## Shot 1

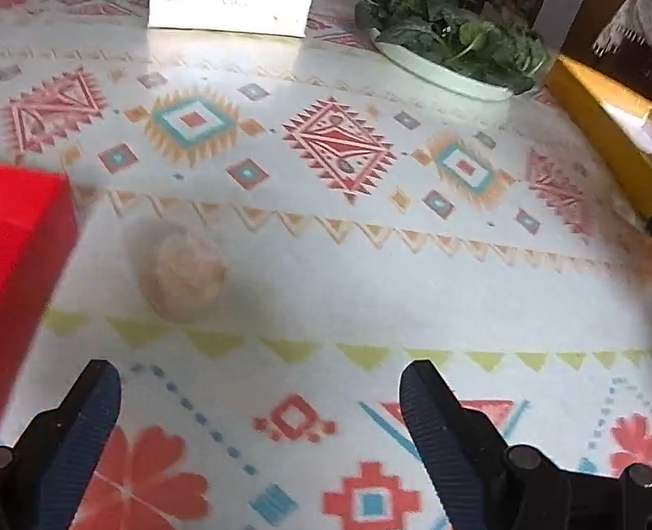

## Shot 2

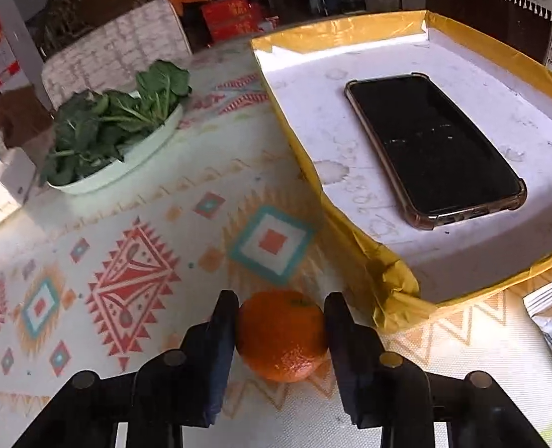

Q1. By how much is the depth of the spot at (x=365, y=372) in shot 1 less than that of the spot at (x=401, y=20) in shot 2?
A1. 10.9 cm

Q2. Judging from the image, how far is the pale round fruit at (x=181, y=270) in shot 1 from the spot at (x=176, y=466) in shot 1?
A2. ~7.0 cm

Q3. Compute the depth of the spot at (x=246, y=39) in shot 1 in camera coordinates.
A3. ~33.4 cm

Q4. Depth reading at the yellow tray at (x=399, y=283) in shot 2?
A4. ~8.7 cm

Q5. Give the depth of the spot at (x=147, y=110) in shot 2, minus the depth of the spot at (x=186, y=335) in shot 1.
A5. 7.6 cm

